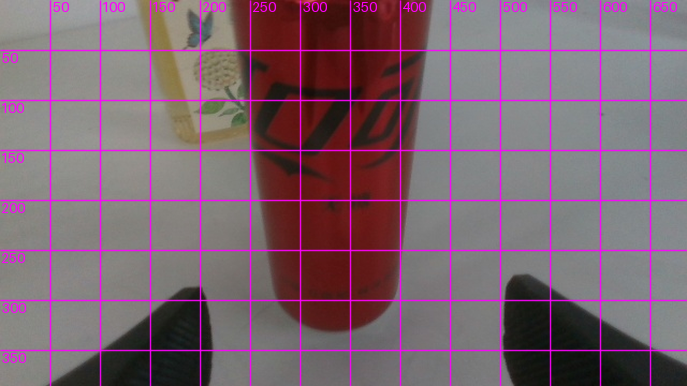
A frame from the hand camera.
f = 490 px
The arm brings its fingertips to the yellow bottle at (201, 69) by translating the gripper 86mm to the left, 37mm up and 187mm forward.
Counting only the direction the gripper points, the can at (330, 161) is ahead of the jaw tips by 41mm.
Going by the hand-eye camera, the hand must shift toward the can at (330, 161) up.
